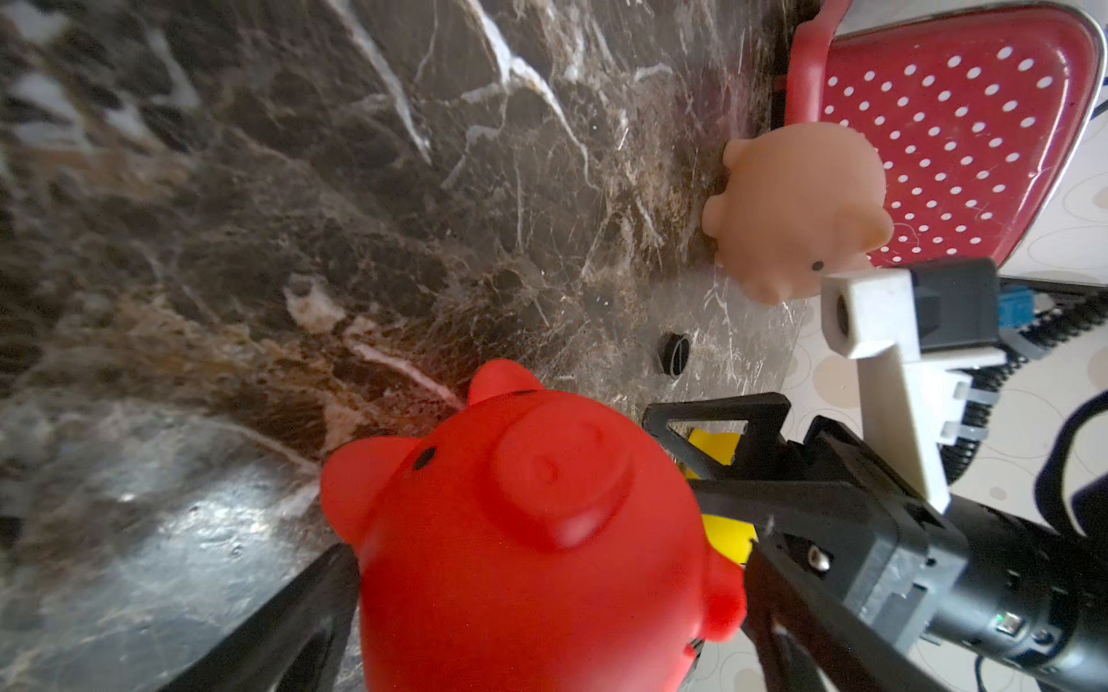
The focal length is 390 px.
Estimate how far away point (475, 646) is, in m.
0.081
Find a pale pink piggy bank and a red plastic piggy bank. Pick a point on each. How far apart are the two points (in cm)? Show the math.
Pale pink piggy bank: at (798, 219), depth ≈ 24.8 cm
Red plastic piggy bank: at (544, 572), depth ≈ 8.7 cm
Difference across the image ≈ 20.2 cm
Depth difference = 24.8 − 8.7 = 16.1 cm
Total distance = √(difference across the image² + depth difference²) = √(20.2² + 16.1²) = 25.8 cm
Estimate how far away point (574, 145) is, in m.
0.174
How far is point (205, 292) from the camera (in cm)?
9.2
